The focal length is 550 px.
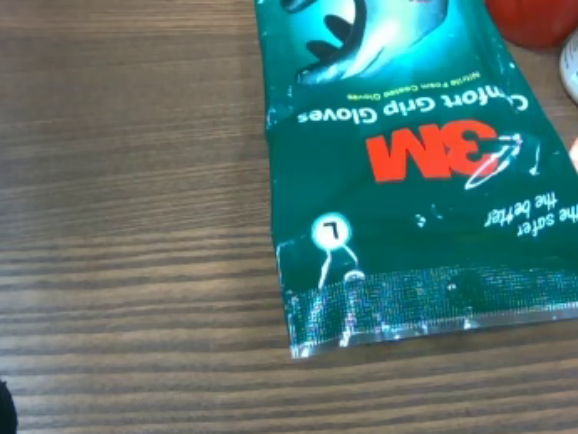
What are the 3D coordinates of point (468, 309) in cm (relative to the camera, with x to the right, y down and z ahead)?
(7.0, 3.6, 20.8)

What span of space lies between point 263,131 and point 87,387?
13.8cm

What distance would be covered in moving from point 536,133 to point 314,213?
0.356ft

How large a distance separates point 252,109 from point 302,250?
9.4 centimetres

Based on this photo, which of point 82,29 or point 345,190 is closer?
point 345,190

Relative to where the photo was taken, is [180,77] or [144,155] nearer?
[144,155]

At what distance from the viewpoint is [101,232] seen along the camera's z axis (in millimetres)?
241

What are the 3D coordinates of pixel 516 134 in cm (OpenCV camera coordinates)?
(10.2, -3.7, 23.6)

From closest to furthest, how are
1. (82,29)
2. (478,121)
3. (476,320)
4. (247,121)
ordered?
(476,320), (478,121), (247,121), (82,29)

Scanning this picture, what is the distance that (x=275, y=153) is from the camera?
0.241m

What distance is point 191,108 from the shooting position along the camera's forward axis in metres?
0.274

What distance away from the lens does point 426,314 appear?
0.207 metres

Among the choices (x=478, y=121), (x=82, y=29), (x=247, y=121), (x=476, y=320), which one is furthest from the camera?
(x=82, y=29)

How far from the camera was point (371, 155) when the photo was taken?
0.236 metres

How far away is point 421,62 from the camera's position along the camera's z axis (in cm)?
26.6

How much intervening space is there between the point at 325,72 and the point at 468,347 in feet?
0.474

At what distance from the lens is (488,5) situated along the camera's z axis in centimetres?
30.9

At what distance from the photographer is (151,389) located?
21.2 cm

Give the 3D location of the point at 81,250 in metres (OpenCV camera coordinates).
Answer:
(-0.088, 0.014, 0.236)

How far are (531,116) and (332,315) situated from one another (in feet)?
0.432

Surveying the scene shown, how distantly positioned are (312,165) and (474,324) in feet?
0.307

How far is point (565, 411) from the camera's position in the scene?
215 millimetres

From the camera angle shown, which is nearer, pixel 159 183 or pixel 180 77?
pixel 159 183
